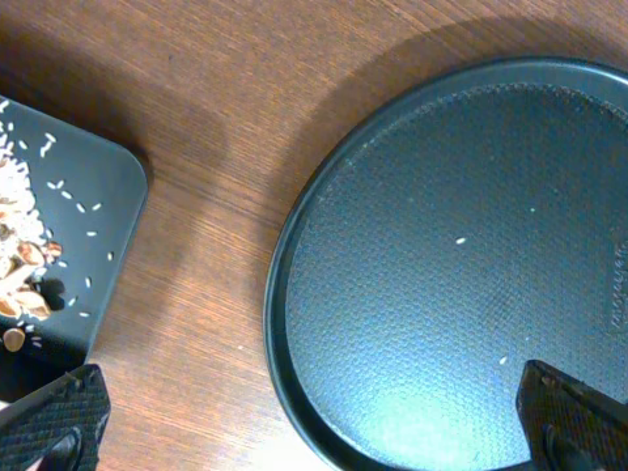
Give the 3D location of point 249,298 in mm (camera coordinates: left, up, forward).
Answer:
(48, -47, 317)

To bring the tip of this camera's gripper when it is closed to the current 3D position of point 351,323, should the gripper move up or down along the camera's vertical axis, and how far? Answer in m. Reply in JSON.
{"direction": "down", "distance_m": 0.034}

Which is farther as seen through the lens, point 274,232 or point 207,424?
point 207,424

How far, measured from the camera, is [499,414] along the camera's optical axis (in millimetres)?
361

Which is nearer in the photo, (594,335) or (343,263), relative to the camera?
(343,263)

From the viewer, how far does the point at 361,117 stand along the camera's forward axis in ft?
0.96

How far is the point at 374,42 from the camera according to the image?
280 mm

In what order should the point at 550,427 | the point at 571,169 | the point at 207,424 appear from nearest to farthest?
the point at 550,427 < the point at 571,169 < the point at 207,424

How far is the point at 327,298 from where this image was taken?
0.32 metres

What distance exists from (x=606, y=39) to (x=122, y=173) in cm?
34.5

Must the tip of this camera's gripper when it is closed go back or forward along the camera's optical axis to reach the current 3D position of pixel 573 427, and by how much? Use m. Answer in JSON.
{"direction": "back", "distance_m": 0.019}

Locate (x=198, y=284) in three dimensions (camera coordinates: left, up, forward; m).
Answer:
(0.084, -0.036, 0.310)

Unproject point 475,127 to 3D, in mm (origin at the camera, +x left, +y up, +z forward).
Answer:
(-113, 76, 296)

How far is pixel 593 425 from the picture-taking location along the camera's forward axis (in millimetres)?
70

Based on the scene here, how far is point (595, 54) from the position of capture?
29.4 cm

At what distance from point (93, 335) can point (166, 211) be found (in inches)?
4.24

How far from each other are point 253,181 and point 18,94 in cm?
15.6

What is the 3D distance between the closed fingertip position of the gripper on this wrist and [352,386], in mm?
263

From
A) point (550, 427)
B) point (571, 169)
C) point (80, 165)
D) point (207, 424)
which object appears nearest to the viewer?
point (550, 427)

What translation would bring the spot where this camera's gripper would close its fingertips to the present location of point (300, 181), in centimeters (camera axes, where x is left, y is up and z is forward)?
(0.9, 7.2, 20.3)

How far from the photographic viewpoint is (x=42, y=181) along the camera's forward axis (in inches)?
10.94

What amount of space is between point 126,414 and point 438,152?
31.0 centimetres

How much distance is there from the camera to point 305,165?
0.30 metres

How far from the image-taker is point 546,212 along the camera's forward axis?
0.32 meters

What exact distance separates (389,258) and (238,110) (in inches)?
5.88

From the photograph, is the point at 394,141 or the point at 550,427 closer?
the point at 550,427
